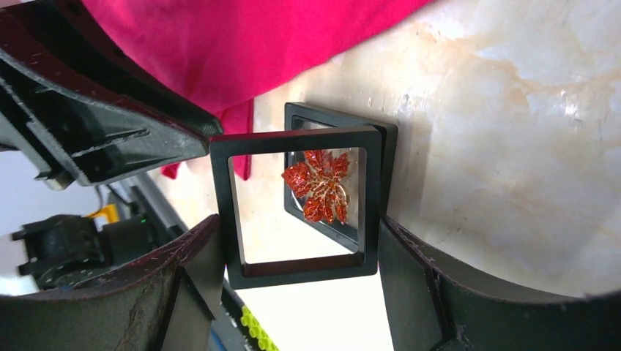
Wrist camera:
In this photo, the way the cloth at [222, 49] must go, left or right, to reach the black square frame box at [354, 265] is right.
Vertical direction in the photo, the black square frame box at [354, 265] to the cloth at [222, 49]: up.
the depth move for the cloth at [222, 49] to reach the black square frame box at [354, 265], relative to the camera, is closer
